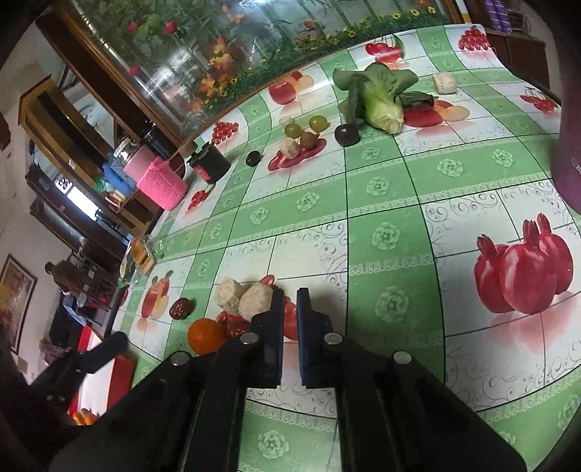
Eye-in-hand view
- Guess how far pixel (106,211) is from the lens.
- About 171.6cm from the camera.
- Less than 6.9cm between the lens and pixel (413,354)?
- Nope
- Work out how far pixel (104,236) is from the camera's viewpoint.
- Roughly 272.6cm from the viewpoint.
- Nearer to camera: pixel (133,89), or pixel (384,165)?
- Looks like pixel (384,165).
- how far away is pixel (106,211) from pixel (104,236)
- Around 152.1cm, point to point.
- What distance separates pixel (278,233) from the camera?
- 20.4cm, roughly.
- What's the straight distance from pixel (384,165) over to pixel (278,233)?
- Straight line: 11.6cm.
